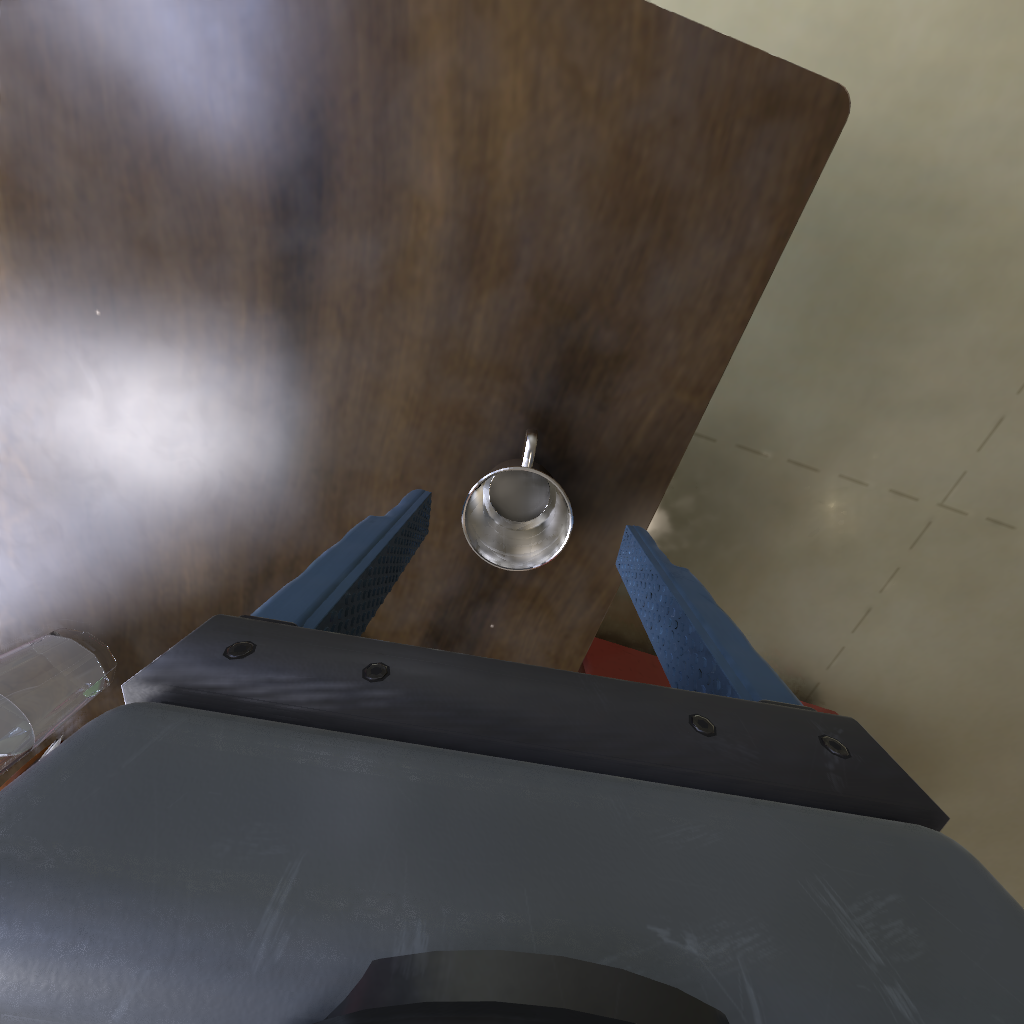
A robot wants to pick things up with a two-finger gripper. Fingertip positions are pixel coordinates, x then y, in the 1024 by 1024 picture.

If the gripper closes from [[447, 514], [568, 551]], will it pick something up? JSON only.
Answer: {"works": true}

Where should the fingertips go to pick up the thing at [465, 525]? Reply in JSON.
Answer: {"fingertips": [[452, 497], [585, 509]]}

